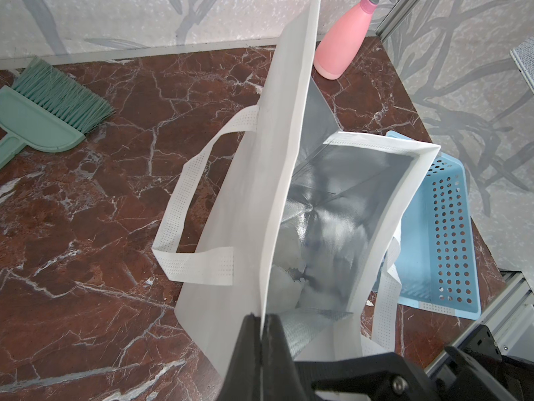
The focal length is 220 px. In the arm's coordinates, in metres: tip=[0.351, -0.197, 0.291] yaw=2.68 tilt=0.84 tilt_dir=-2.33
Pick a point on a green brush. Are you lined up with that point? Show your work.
Green brush: at (46, 110)
Going straight down, the gripper lands at: (206, 291)
Error right in the image ≈ -0.252 m
Error up in the image ≈ 0.240 m
Image right, in the arm's axes = (cos(yaw), sin(yaw)) = (cos(2.68), sin(2.68)) = (-0.895, 0.445)
Image up, in the arm's axes = (-sin(yaw), cos(yaw)) = (-0.445, -0.895)
Move = error right × image right + error up × image up = -0.252 × (-0.895, 0.445) + 0.240 × (-0.445, -0.895) = (0.119, -0.327) m
Target = tip + move = (0.351, -0.197) + (0.119, -0.327) = (0.470, -0.524) m
Distance to move = √(0.119² + (-0.327)²) = 0.348 m
Lined up (within 0.02 m)? 0.348 ≥ 0.02, so no
